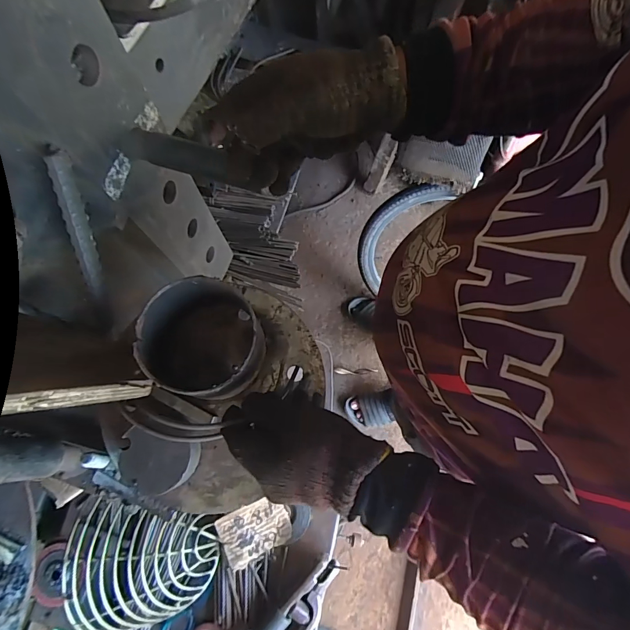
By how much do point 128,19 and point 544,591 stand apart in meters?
0.625

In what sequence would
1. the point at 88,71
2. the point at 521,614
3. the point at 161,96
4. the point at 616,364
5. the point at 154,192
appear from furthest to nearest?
the point at 161,96 > the point at 154,192 > the point at 88,71 > the point at 521,614 > the point at 616,364

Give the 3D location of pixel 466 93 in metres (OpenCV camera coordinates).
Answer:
(0.120, -0.175, 0.301)

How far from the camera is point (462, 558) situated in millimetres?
264

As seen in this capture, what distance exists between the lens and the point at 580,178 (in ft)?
0.667

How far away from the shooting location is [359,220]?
1423 mm

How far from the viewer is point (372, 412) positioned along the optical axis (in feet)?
3.866

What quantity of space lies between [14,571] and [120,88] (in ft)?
1.730

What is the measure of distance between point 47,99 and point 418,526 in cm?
44.5

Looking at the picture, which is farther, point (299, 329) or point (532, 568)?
point (299, 329)

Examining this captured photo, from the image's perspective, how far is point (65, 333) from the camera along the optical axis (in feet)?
1.415

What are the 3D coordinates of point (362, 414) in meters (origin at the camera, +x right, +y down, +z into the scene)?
(0.151, 0.312, 1.197)

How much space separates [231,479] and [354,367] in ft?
2.966

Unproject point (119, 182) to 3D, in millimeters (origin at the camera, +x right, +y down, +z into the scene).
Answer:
(-213, -145, 415)

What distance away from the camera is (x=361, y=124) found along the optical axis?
31.2 centimetres

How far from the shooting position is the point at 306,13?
42.31 inches

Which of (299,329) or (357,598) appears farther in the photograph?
(357,598)

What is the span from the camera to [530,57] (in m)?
0.285

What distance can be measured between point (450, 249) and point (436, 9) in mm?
1154

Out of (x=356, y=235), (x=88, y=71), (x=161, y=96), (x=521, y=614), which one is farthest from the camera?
(x=356, y=235)

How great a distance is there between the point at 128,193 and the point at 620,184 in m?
0.456

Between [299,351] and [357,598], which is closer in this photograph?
[299,351]

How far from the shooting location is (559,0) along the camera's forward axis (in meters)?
0.275
